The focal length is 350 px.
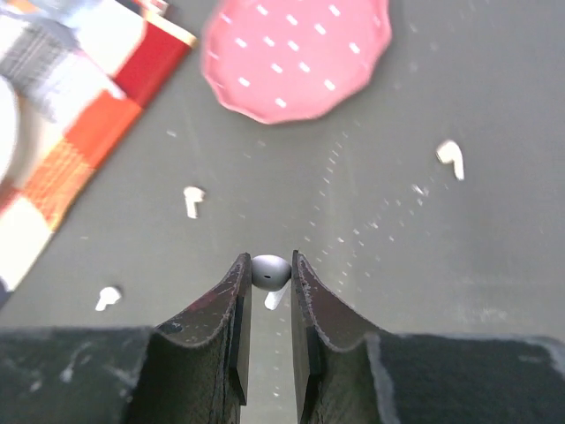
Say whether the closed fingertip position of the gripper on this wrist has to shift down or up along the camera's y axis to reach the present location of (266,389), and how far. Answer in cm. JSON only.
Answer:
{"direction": "down", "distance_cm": 13.6}

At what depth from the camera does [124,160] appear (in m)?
0.409

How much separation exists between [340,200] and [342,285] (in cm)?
7.8

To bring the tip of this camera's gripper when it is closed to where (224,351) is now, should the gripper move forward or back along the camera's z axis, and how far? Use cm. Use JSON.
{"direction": "back", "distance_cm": 8.3}

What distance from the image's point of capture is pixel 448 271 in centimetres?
28.4

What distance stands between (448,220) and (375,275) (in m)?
0.077

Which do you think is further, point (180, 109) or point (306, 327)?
point (180, 109)

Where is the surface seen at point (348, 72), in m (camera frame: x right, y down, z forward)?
(0.064, -0.139, 0.337)

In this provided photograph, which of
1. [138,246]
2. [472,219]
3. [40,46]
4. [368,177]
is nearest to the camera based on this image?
[472,219]

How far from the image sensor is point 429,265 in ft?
0.949

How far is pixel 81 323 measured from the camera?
0.380 meters

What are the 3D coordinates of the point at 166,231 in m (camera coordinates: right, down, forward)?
(-0.125, 0.018, 0.372)

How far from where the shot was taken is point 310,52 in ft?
1.162

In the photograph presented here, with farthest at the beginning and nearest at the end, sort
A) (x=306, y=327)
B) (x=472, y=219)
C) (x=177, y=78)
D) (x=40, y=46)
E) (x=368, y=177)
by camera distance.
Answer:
(x=40, y=46) → (x=177, y=78) → (x=368, y=177) → (x=472, y=219) → (x=306, y=327)

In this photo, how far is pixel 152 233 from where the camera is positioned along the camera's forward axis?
0.377m

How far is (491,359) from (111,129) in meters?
0.458

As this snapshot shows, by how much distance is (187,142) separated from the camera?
1.271 feet

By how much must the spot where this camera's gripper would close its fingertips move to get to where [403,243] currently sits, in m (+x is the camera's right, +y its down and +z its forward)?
(0.108, 0.004, 0.150)

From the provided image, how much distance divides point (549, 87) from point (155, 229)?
1.295 ft

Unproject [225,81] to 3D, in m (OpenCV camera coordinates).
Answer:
(-0.061, -0.144, 0.373)

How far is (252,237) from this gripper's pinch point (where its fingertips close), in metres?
0.194

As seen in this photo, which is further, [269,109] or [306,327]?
[269,109]

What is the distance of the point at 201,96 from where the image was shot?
1.296ft

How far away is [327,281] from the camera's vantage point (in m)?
0.311

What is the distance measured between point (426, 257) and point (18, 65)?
599 millimetres

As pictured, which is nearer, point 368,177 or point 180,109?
point 368,177

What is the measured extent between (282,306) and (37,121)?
1.361 ft
